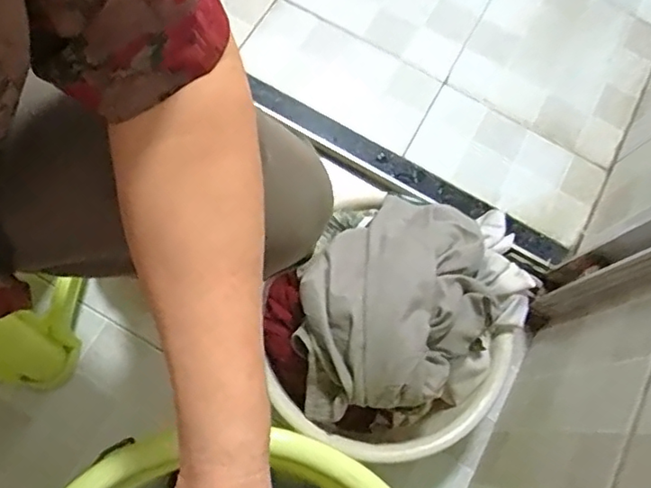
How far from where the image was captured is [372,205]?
71.6cm

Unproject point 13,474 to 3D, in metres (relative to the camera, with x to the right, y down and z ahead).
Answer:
(-0.381, 0.282, 0.676)

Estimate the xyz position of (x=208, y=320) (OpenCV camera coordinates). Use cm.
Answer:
(-5.6, 3.7, 27.0)

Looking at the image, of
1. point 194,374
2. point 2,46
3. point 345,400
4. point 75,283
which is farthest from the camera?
point 75,283

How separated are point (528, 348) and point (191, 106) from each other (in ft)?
2.11

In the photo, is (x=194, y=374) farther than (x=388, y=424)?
No

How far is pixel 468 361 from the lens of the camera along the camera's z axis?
675 mm

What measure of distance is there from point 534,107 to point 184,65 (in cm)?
77.2

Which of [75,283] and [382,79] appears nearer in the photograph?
[75,283]

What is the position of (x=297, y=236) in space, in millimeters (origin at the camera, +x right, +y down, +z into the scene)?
(-18, -5, 370)

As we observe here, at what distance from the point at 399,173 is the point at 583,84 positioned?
0.31 meters

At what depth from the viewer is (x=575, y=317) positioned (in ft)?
2.36

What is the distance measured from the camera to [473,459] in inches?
30.69

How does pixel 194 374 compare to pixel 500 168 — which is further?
pixel 500 168

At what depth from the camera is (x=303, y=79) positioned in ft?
3.10

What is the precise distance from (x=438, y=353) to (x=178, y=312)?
405 mm

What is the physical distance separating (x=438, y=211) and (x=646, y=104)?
1.353 feet

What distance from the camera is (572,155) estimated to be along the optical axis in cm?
89.0

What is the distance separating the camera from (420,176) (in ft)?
2.83

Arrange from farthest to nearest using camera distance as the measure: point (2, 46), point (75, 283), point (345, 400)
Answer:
1. point (75, 283)
2. point (345, 400)
3. point (2, 46)

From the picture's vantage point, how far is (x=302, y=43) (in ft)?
3.05

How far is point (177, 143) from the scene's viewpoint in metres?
0.28

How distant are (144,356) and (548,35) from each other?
2.574 feet
